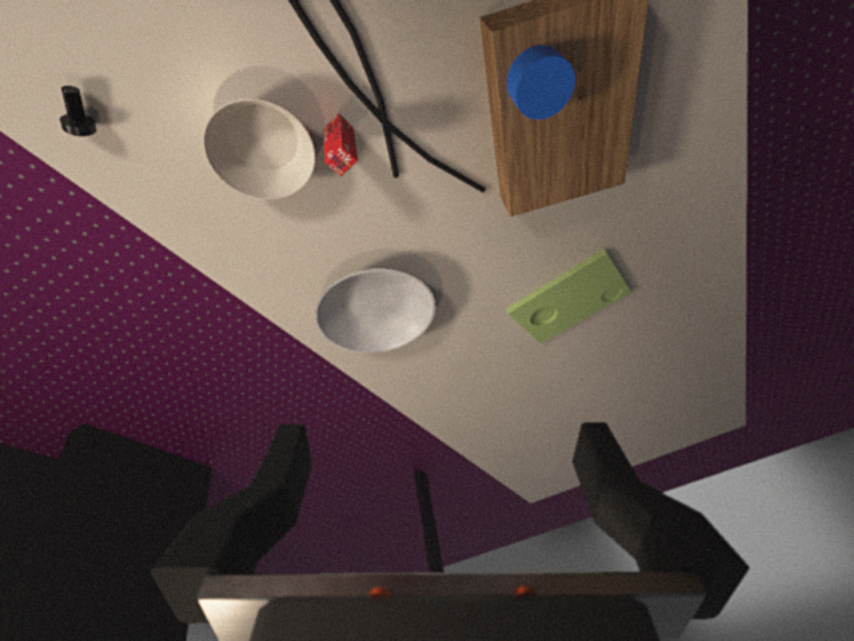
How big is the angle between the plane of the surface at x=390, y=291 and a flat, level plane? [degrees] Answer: 0
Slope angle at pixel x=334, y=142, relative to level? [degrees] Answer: 90
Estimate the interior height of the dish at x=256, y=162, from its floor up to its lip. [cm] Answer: 2.7
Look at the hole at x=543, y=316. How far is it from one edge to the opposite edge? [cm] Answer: 4.0
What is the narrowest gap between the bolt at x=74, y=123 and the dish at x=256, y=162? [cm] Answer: 8.4
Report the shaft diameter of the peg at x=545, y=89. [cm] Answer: 4.7
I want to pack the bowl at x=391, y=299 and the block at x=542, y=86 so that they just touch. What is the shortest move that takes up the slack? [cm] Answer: 12.5
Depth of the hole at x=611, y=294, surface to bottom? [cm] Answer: 0.3
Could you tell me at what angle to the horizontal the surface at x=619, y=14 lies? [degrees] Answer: 0
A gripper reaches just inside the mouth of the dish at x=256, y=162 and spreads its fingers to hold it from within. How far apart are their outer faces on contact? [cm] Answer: 8.7
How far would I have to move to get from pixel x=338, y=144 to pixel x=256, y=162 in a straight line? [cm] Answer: 9.8
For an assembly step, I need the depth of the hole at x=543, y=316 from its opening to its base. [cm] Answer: 0.7
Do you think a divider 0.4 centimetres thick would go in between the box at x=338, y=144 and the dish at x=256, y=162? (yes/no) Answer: yes
